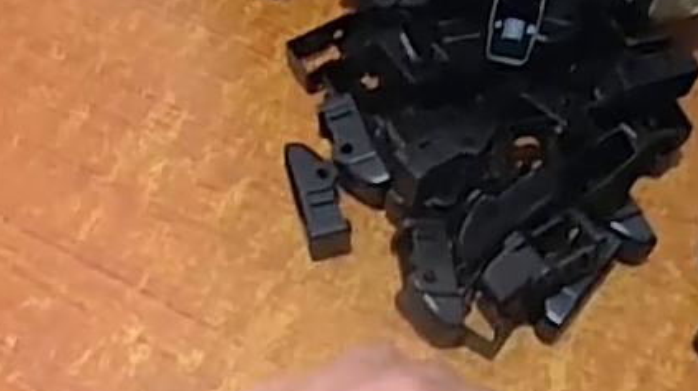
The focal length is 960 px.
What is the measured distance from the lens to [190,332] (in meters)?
0.387

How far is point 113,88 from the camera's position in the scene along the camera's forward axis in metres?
0.449

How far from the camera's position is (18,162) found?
0.426 metres

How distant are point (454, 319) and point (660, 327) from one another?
0.090m

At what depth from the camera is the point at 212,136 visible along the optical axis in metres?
0.439

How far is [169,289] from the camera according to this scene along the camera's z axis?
0.397 metres

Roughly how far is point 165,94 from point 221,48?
3.9 centimetres

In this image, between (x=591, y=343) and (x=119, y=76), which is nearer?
(x=591, y=343)

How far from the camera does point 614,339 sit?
1.297 feet

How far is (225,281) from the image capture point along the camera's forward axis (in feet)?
1.311

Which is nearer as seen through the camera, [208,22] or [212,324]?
[212,324]

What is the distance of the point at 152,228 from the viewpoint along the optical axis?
0.411 meters

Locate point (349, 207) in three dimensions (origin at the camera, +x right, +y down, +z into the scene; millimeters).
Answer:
(0, 5, 421)

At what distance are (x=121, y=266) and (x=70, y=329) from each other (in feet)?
0.111

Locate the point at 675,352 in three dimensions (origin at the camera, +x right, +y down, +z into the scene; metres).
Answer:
(0.133, 0.064, 0.394)

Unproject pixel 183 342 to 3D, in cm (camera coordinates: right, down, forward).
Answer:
(-6.7, 5.9, 38.4)

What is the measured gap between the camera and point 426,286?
378mm

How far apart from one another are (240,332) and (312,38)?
14.9 cm

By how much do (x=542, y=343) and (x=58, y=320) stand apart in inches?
7.76

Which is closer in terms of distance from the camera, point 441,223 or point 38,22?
point 441,223

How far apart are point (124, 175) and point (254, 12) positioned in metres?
0.114
